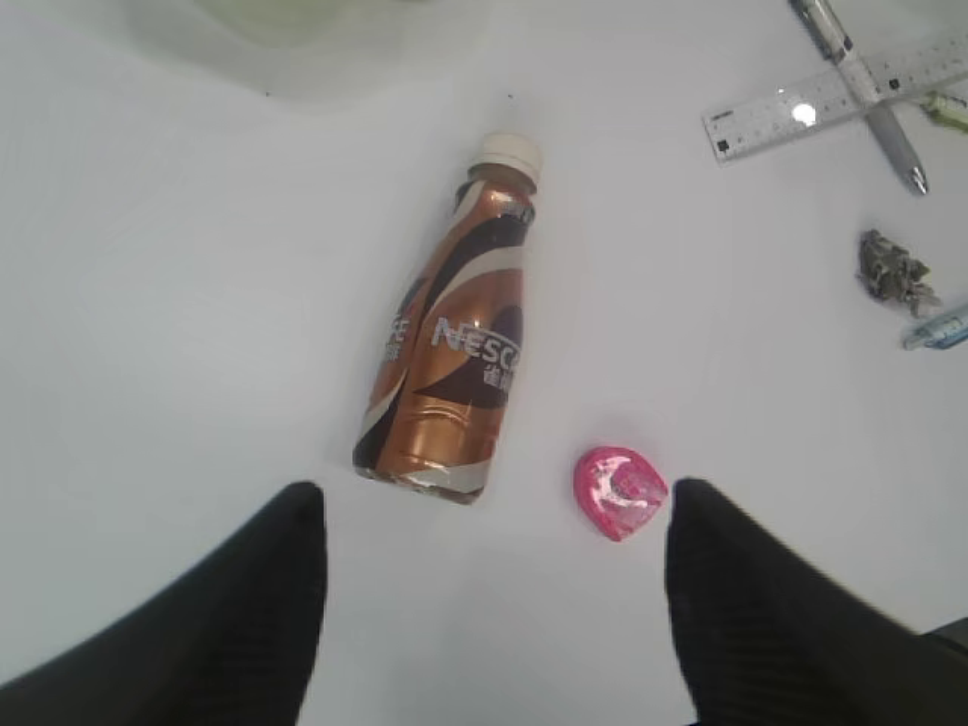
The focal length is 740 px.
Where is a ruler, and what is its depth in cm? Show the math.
Pixel: (802, 109)
Edge pixels: (833, 70), (850, 118)
Apparent span = √((850 − 833)² + (118 − 70)²) = 51 px
Real span ≈ 2.8 cm
Distance = focal length × real span ÷ apparent span = 740 × 2.8 ÷ 51 = 40.6 cm
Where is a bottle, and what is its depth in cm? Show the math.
Pixel: (451, 354)
Edge pixels: (413, 489), (512, 135)
Apparent span = √((512 − 413)² + (489 − 135)²) = 368 px
Real span ≈ 16.1 cm
Distance = focal length × real span ÷ apparent span = 740 × 16.1 ÷ 368 = 32.4 cm
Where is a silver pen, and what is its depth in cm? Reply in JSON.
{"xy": [832, 38], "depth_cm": 39.9}
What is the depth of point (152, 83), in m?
0.350
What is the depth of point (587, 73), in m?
0.386
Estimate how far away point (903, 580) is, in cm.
37.6
